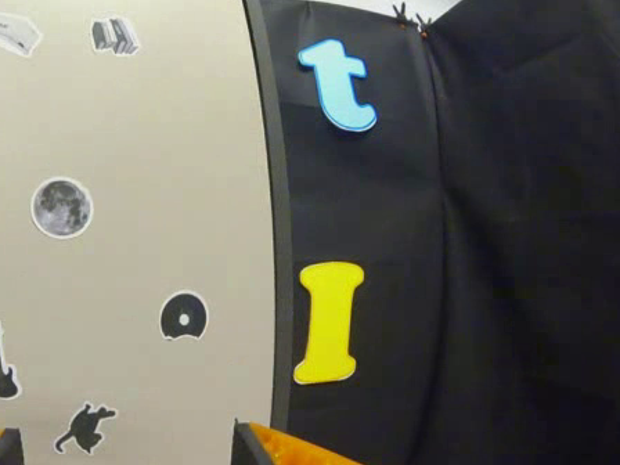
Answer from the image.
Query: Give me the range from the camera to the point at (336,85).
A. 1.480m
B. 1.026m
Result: B.
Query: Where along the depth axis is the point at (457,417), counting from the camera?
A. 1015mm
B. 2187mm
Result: A.
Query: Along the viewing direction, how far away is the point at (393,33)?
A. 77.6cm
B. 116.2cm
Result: B.
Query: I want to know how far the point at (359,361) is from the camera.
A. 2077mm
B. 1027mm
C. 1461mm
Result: B.
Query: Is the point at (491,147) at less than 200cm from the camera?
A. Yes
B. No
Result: A.
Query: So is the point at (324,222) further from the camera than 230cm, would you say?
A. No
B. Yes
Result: A.
